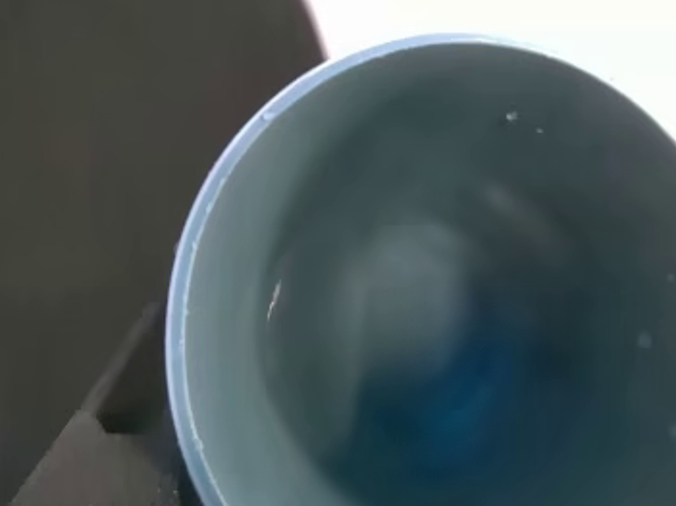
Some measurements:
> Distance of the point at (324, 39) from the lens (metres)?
Approximately 0.426 metres
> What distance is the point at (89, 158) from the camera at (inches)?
Approximately 12.2 inches
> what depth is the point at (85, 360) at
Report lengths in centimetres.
Approximately 31.2 centimetres
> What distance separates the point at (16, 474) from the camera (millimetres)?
Approximately 289 millimetres
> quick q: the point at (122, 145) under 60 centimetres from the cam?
Yes
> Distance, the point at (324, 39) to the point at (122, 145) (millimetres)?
Approximately 169 millimetres
